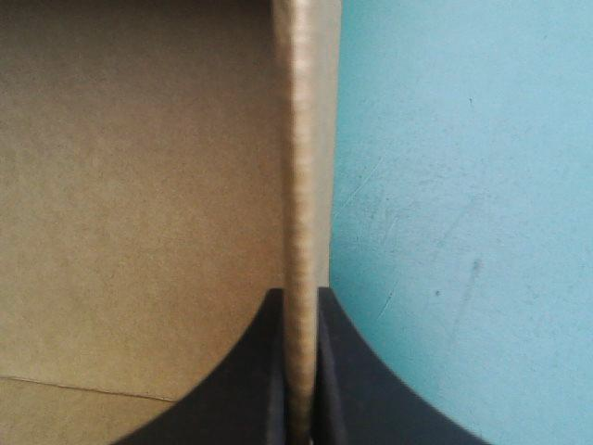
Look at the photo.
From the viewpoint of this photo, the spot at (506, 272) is 0.361 m away.
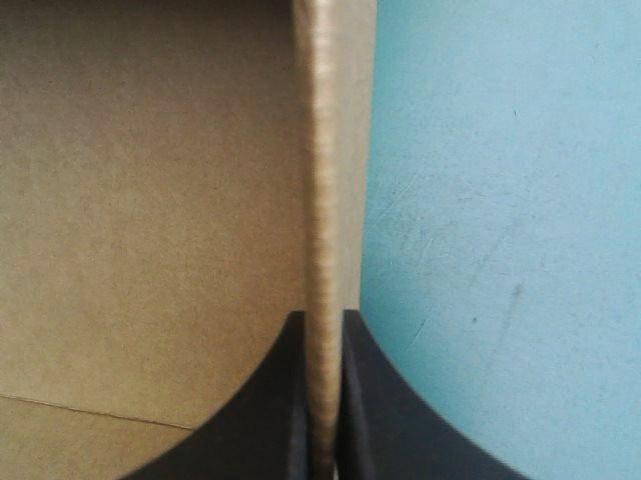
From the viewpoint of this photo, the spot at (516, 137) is 0.398 m away.
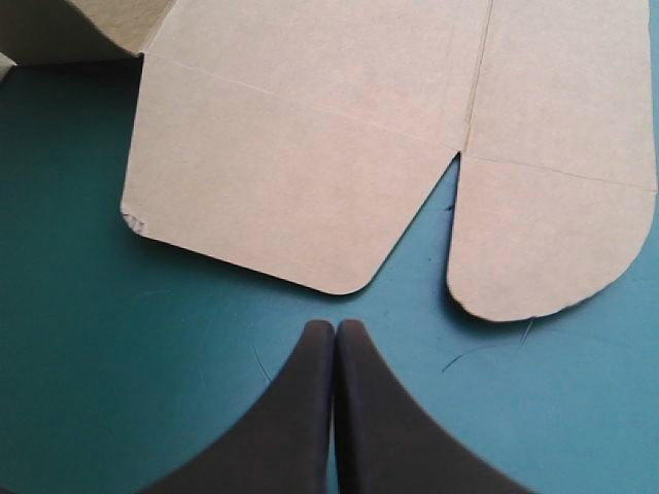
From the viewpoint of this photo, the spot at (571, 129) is 0.283 m away.
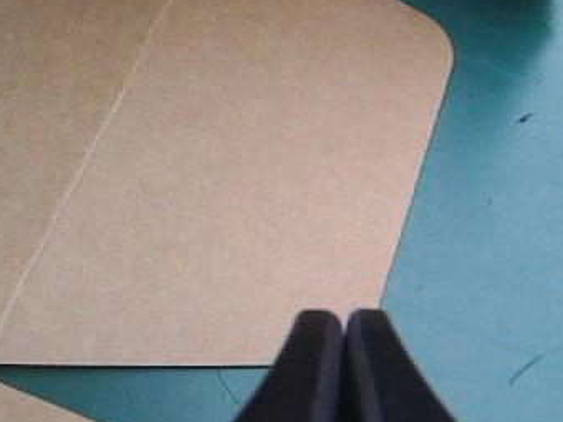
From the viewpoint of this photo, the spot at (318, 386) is 0.096 m away.
